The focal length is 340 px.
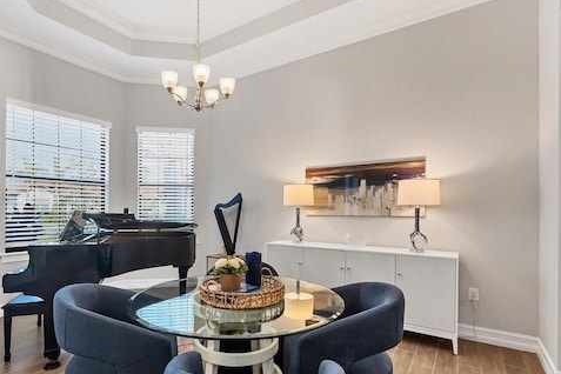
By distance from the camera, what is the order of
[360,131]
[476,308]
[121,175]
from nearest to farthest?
[476,308] < [360,131] < [121,175]

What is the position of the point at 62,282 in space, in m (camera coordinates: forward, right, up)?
(2.42, -1.69, -0.74)

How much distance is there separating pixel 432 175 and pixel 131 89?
13.8 ft

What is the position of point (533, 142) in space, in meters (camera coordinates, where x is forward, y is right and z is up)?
(3.23, 2.16, 0.36)

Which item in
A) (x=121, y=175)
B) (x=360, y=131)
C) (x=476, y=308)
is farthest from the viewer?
(x=121, y=175)

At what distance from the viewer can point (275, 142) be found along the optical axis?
4.68m

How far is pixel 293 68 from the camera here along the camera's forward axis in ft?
15.1

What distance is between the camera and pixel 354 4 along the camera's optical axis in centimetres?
367

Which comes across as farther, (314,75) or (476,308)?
(314,75)

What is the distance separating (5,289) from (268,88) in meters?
3.78

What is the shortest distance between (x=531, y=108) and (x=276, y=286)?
2.81m

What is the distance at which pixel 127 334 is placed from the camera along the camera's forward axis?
4.71ft

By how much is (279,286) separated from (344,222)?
7.34ft

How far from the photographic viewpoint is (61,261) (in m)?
2.44

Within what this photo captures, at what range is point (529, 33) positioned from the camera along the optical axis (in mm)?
3325

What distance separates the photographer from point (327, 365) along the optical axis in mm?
1198

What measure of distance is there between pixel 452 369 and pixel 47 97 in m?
5.12

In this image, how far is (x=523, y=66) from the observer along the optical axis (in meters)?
3.32

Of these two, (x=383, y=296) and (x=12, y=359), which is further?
(x=12, y=359)

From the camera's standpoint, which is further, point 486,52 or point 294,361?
point 486,52

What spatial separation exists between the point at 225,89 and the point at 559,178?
2.64 metres

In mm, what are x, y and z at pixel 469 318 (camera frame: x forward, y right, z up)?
(3344, 1768, -1250)

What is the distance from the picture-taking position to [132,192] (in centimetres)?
487
